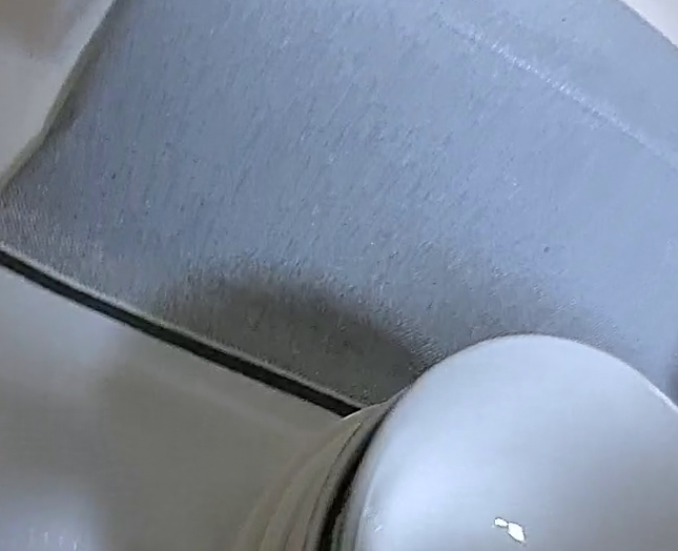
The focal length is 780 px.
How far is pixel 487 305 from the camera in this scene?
28.9 cm

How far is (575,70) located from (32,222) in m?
0.252

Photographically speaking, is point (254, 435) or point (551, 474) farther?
point (254, 435)

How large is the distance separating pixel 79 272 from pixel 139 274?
0.019 m

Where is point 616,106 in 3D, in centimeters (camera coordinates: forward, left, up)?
(35.6, -13.2, 8.4)

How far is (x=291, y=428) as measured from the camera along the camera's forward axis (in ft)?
0.789

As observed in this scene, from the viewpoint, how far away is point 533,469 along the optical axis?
174mm

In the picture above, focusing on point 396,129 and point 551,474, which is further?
point 396,129

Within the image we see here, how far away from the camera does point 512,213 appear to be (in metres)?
0.309

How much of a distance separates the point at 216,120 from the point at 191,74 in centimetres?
2.0

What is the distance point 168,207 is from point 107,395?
65mm

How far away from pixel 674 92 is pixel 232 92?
238mm

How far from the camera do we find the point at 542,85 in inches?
13.42

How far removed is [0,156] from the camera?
239 millimetres

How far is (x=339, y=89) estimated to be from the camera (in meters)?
0.295

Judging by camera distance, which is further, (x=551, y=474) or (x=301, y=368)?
(x=301, y=368)

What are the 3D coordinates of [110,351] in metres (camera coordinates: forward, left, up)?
(0.227, 0.067, -0.022)

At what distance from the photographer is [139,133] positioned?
10.01 inches

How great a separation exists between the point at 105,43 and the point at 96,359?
0.115 meters

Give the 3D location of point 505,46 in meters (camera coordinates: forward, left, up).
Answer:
(0.341, -0.075, 0.104)

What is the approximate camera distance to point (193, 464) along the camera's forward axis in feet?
0.735
